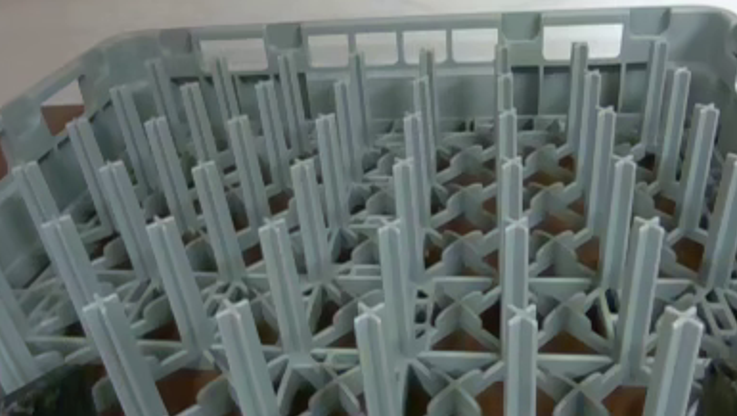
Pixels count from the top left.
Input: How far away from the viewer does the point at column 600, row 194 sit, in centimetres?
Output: 35.8 centimeters from the camera.
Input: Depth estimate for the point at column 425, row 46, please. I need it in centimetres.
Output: Estimated at 53.3 centimeters.
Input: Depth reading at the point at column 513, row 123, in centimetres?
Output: Looks like 41.1 centimeters.
